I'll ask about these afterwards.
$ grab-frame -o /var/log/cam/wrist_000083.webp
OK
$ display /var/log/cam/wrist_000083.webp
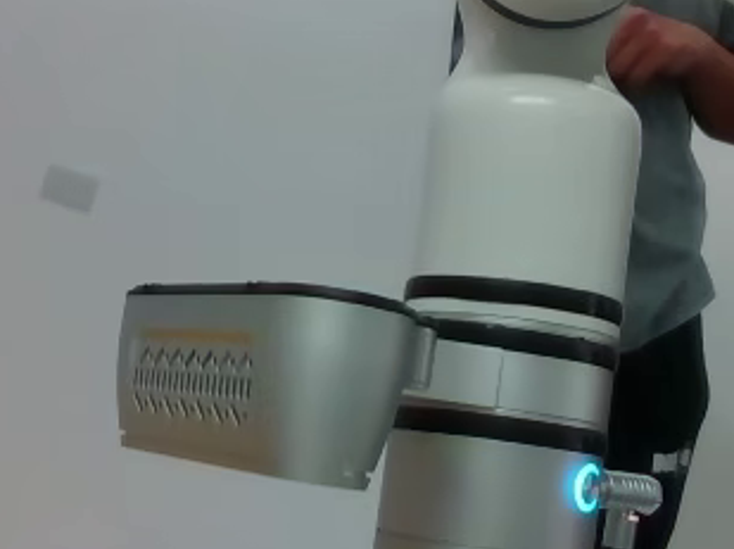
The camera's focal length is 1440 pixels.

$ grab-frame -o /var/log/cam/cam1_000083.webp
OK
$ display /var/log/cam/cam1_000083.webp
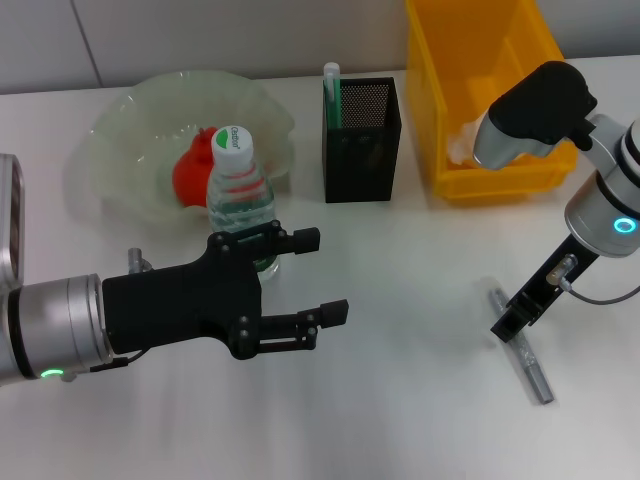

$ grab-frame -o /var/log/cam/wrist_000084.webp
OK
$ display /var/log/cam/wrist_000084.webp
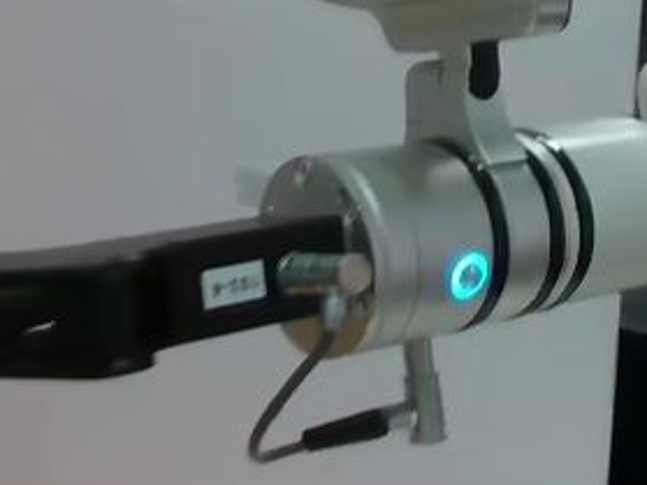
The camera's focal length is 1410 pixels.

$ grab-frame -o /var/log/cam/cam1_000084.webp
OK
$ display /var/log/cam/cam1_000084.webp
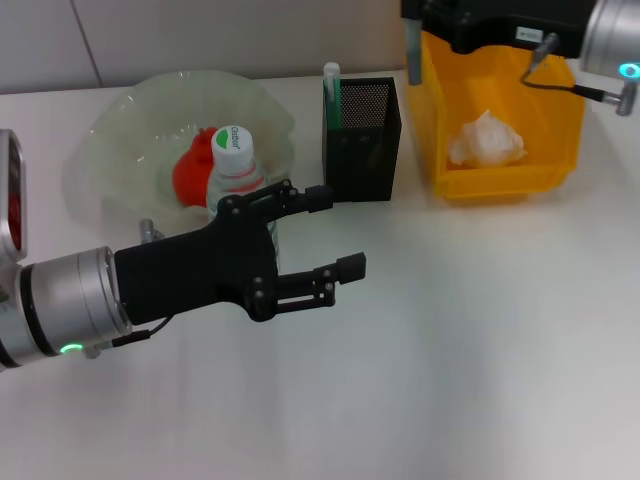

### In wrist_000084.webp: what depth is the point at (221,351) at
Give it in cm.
80.4cm.

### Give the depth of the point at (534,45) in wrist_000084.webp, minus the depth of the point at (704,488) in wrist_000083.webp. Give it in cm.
-181.0cm.

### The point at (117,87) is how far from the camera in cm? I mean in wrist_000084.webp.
81.2cm.

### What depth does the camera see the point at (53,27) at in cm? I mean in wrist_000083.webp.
78.0cm.

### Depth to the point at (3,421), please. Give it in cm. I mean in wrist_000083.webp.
79.0cm.

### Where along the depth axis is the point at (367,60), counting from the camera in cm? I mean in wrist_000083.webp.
77.2cm.

